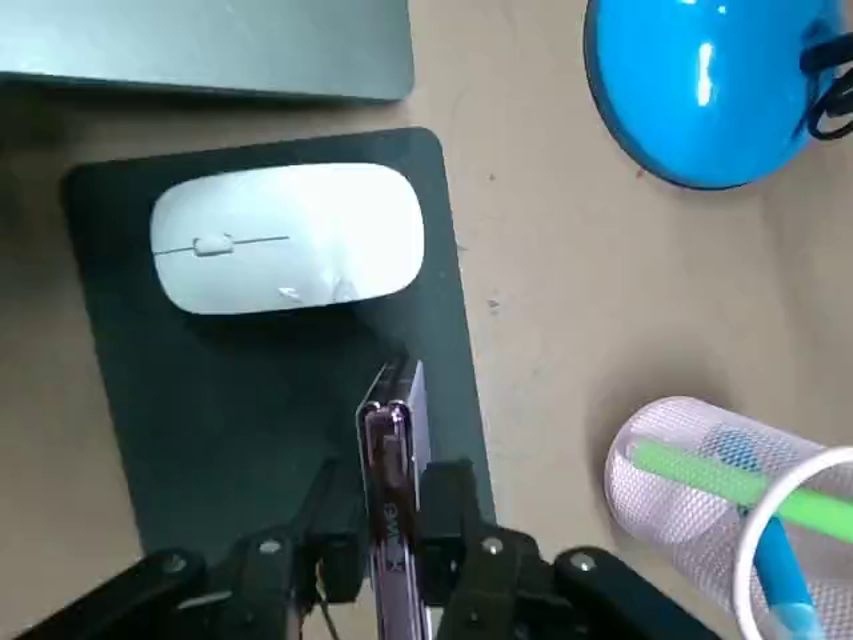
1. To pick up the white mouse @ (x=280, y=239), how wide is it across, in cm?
5.7cm
